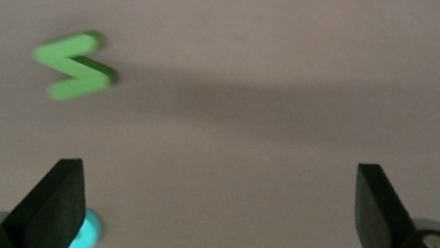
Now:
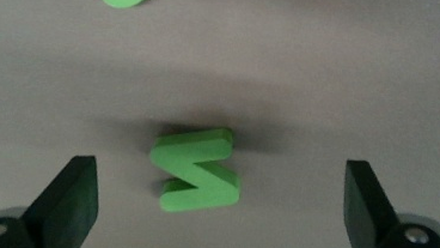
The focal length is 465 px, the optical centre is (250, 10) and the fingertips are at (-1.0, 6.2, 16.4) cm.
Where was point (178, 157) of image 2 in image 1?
[55, 54]
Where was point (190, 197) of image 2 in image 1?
[72, 85]
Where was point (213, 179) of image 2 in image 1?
[87, 69]
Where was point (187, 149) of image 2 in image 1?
[58, 45]
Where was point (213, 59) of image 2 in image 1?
out of view
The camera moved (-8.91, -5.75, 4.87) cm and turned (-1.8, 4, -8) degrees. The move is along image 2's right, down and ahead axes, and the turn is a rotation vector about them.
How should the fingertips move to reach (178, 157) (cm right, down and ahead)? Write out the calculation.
Same point in image 1: (55, 54)
Lens distortion: small
With the camera's turn undone = (55, 54) rotated by (1.8, -4, 8) degrees = (13, 10)
Shift in x = 13 - 178 = -165 px
Pixels from centre = 13 - 250 = -237 px
Depth = (focal length * move right - pixels from centre * move ahead) / shift = (465 * (-8.91) - (-237) * 4.87) / (-165) = (-4143.15 - (-1154.19)) / (-165) = -2988.96 / (-165) = 18.1 cm
Right of the camera = (x - centre x) * depth / focal length = (178 - 250) * 18.1 / 465 = -2.8 cm
Down from the camera = (y - centre y) * depth / focal length = (157 - 10) * 18.1 / 465 = 5.7 cm
Offset = (right, down, depth) - fingertips = (-2.8, 5.7, 18.1) - (-1.0, 6.2, 16.4) = (-1.8, -0.5, 1.7) cm
Between the fingers? no
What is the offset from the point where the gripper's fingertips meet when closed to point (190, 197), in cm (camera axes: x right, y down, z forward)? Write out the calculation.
Same point in image 1: (72, 85)
Lens distortion: small
With the camera's turn undone = (72, 85) rotated by (1.8, -4, 8) degrees = (27, 44)
Shift in x = 27 - 190 = -163 px
Pixels from centre = 27 - 250 = -223 px
Depth = (focal length * move right - pixels from centre * move ahead) / shift = (465 * (-8.91) - (-223) * 4.87) / (-163) = (-4143.15 - (-1086.01)) / (-163) = -3057.14 / (-163) = 18.8 cm
Right of the camera = (x - centre x) * depth / focal length = (190 - 250) * 18.8 / 465 = -2.4 cm
Down from the camera = (y - centre y) * depth / focal length = (197 - 10) * 18.8 / 465 = 7.6 cm
Offset = (right, down, depth) - fingertips = (-2.4, 7.6, 18.8) - (-1.0, 6.2, 16.4) = (-1.4, 1.4, 2.4) cm
Between the fingers? no
